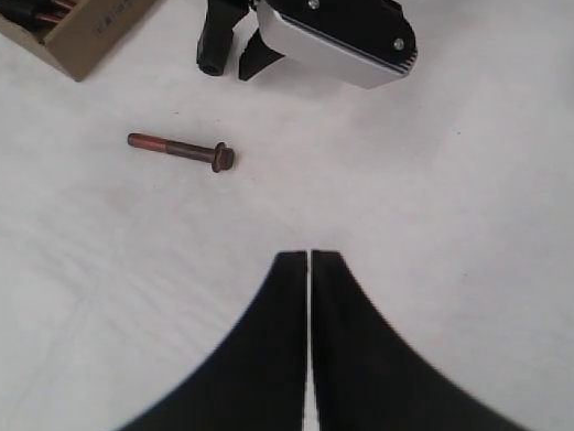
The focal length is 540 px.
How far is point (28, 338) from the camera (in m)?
0.337
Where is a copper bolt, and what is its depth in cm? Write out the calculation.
Location: (221, 157)
Edges: (143, 149), (235, 159)
Size in the image = √((235 − 143)² + (159 − 149)²) = 93 px
Actual size ≈ 6.5 cm
Distance = focal length × actual size ÷ size in the image = 540 × 6.5 ÷ 93 = 37.7 cm
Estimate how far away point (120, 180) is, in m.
0.373
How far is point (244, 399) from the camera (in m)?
0.065
